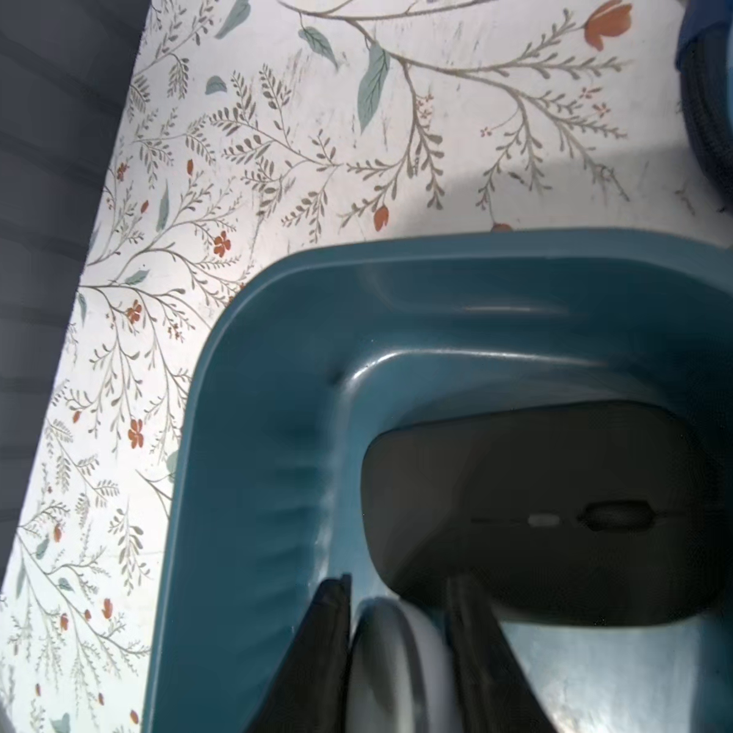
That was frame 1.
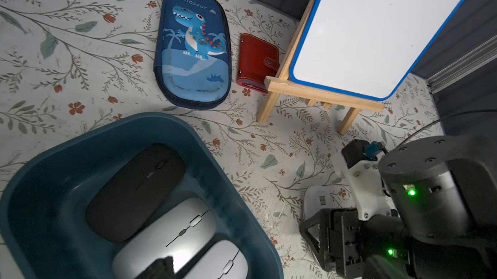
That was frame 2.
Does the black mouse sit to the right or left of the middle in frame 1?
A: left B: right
B
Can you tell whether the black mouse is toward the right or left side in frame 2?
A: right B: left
B
